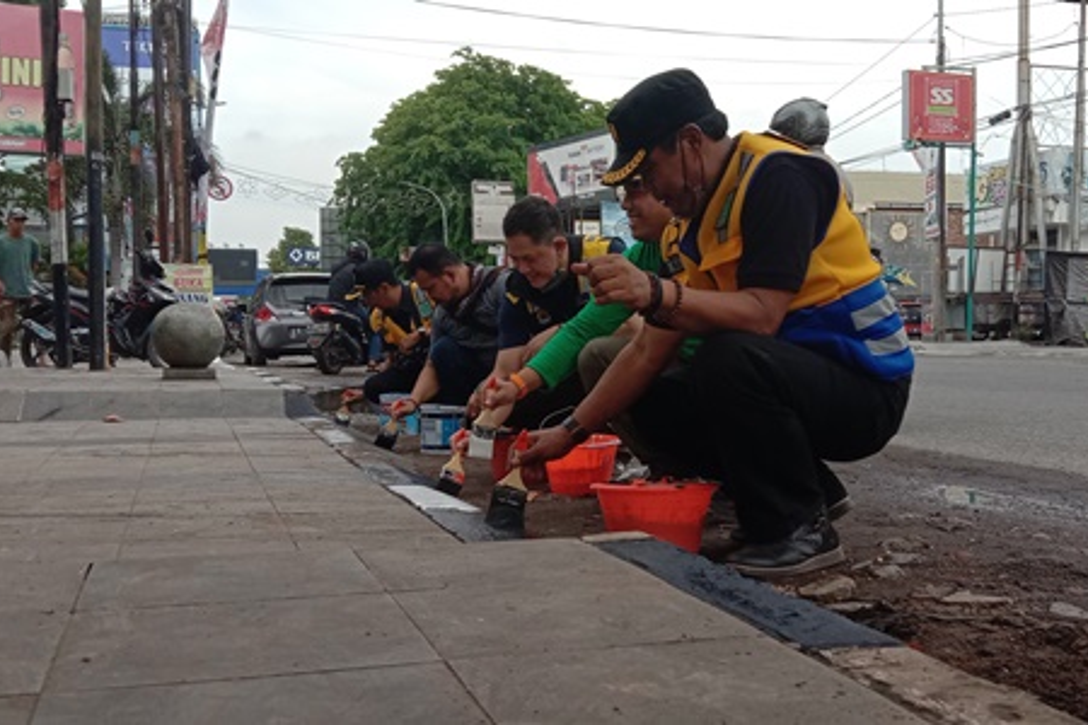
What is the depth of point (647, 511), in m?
3.455
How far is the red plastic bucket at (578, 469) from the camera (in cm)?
455.9
